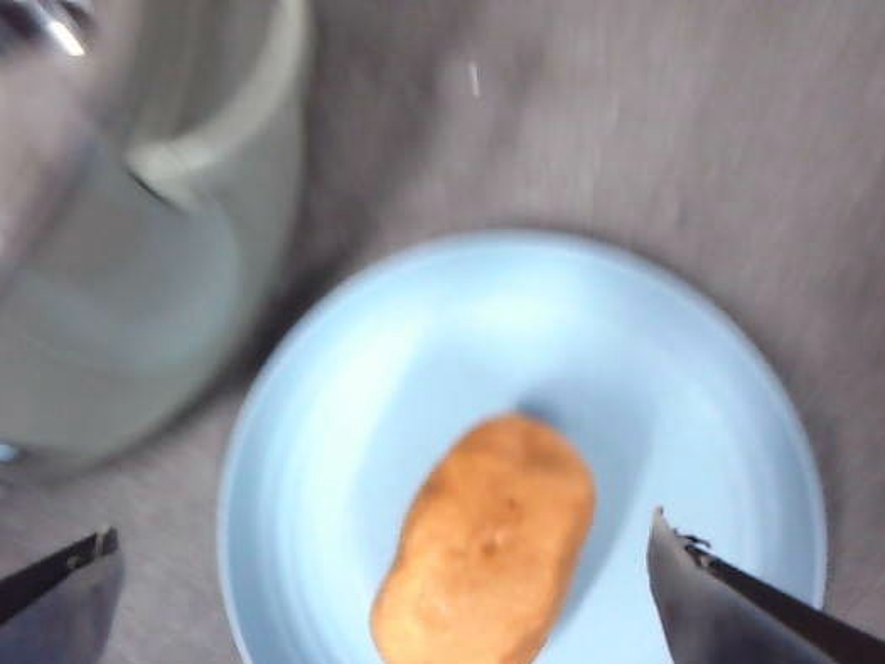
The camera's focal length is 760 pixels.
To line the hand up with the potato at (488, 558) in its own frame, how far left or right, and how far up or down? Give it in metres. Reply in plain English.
To line the gripper up with the potato at (488, 558) in its own frame, it should move 0.029 m to the right and 0.054 m down.
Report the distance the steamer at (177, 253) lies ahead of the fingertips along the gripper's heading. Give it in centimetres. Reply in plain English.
The remaining forward travel before the fingers are even with the steamer at (177, 253) is 11.1 cm.
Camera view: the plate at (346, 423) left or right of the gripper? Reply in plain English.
For alignment with the plate at (346, 423), the direction of travel is left.
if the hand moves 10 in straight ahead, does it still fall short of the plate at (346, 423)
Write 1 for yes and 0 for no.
0
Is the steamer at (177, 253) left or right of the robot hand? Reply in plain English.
To line up with the steamer at (177, 253), the gripper must shift left.
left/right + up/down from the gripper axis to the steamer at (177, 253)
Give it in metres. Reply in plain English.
Aligning the claw with the steamer at (177, 253) in the gripper's frame takes 0.063 m to the left and 0.032 m up.
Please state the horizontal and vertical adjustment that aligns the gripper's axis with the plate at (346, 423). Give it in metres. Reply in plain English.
Aligning the claw with the plate at (346, 423) in the tool frame takes 0.017 m to the left and 0.041 m down.
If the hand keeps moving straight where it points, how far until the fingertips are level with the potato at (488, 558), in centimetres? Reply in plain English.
Along the gripper's pointing direction, the potato at (488, 558) lies ahead of the fingertips by 8.0 cm.
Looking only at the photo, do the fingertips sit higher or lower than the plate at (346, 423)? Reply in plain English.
In the photo, the fingertips appear lower than the plate at (346, 423).
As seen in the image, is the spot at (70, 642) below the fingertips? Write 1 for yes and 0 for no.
1.
